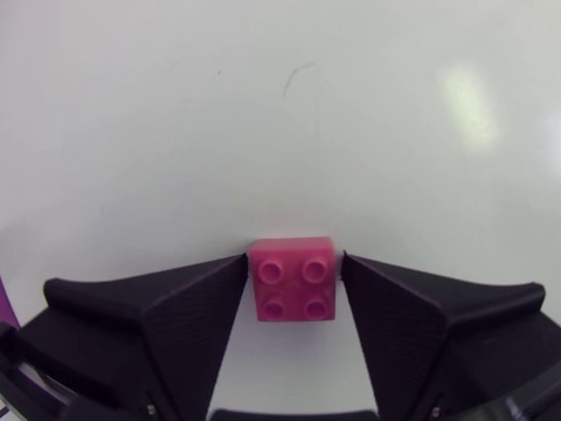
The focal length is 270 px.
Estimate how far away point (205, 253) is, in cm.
11.8
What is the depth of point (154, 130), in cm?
11.6
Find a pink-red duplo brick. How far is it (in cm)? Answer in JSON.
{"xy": [295, 278], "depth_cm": 9.2}
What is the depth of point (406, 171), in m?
0.112
